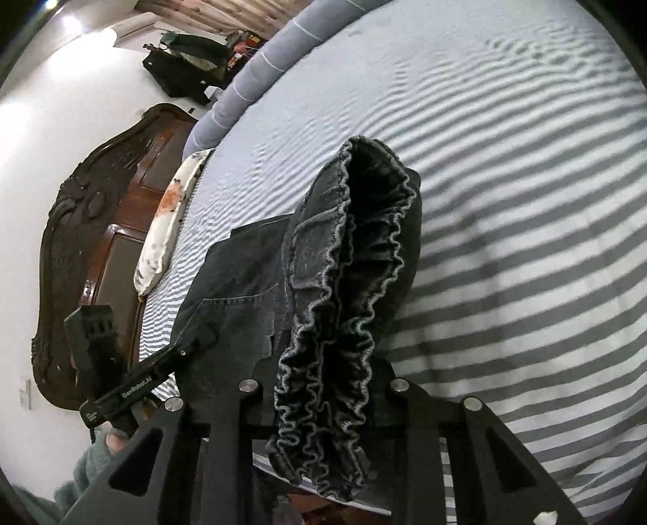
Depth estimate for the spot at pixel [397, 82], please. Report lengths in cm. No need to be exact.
Estimated at 21 centimetres.

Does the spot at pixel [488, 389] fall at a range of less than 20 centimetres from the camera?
yes

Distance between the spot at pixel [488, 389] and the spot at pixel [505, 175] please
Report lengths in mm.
I'd say 123 millimetres.

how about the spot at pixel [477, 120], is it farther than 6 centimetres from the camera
yes

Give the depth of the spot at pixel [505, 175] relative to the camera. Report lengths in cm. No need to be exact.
It's roughly 11 centimetres from the lens.

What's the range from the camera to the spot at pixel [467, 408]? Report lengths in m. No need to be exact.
About 0.06 metres from the camera.

